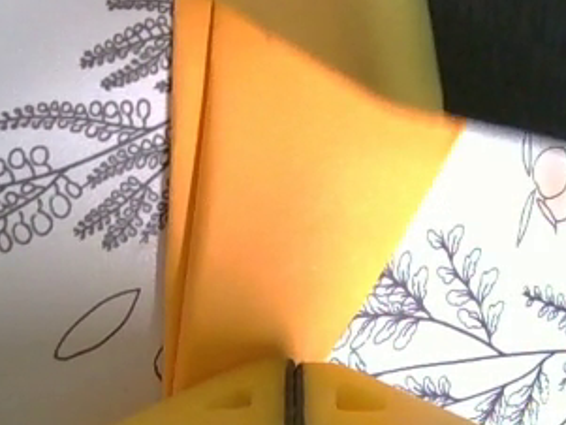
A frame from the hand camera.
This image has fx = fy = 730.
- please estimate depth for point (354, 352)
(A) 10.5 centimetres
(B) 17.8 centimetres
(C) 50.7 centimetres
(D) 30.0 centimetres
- (A)
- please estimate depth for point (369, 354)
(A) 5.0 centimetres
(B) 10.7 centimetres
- (B)
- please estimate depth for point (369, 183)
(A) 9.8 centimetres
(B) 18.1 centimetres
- (A)
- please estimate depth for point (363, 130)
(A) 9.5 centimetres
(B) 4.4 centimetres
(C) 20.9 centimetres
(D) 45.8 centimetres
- (A)
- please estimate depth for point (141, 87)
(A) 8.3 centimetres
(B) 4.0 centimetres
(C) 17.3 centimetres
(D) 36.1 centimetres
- (A)
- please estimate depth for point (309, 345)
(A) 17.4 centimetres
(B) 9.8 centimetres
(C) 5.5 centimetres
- (B)
